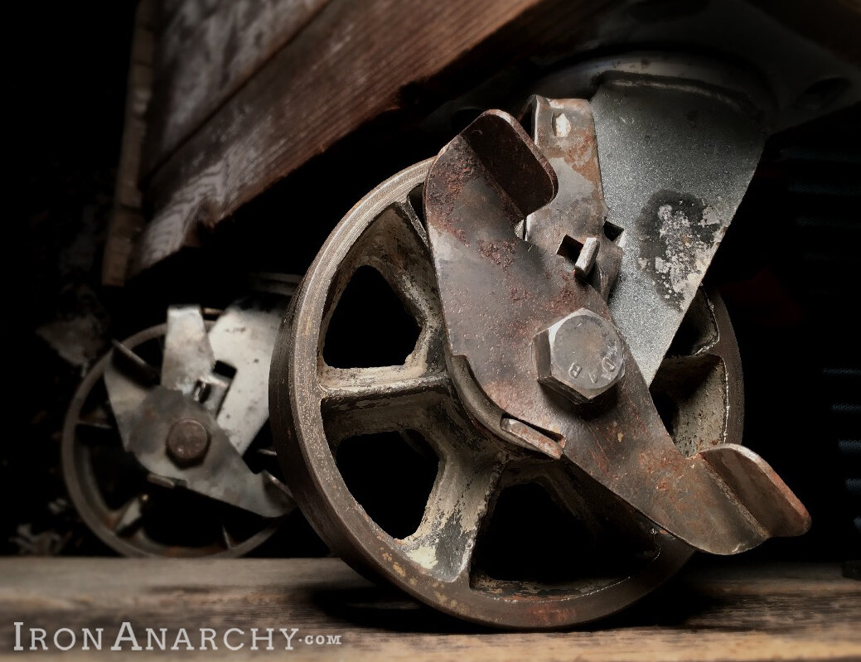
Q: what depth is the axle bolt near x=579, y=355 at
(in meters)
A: approximately 0.343 m
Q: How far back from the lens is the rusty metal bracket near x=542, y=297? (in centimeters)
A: approximately 35.3 cm
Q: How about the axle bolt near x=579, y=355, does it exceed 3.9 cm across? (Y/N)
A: N
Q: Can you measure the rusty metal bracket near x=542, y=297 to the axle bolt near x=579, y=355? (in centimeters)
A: approximately 2.2 cm
